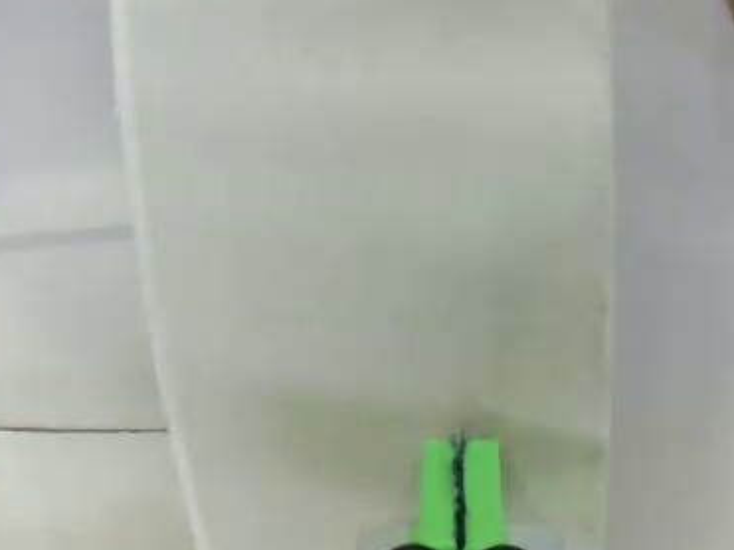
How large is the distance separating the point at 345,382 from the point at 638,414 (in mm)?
198

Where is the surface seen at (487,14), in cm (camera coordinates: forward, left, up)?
(13.3, -2.3, 5.1)

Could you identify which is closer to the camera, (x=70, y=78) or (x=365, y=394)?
(x=365, y=394)

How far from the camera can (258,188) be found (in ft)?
0.478

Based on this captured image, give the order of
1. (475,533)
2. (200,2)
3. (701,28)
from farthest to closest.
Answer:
(701,28)
(200,2)
(475,533)

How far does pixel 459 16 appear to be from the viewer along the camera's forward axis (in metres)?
0.134

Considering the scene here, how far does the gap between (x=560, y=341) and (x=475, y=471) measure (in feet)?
0.110

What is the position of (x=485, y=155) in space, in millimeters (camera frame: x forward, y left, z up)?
(139, -23, 24)

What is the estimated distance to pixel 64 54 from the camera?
28.1 centimetres

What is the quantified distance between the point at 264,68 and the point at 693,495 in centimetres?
28.4

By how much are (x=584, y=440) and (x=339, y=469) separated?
5.4cm

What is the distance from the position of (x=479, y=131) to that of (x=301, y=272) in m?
0.046

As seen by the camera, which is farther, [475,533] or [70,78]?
[70,78]

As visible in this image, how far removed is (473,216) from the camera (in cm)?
14.2

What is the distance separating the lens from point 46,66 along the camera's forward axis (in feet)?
0.928

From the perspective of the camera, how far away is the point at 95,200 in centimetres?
29.5

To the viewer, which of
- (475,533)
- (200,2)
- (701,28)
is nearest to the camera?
(475,533)

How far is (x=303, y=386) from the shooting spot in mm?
153

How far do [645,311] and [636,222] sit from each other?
1.53 inches

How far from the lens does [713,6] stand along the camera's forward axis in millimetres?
259

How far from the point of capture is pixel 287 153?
14.4 centimetres

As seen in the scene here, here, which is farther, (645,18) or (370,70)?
(645,18)

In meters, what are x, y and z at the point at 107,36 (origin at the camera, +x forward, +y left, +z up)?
(0.278, 0.109, 0.099)
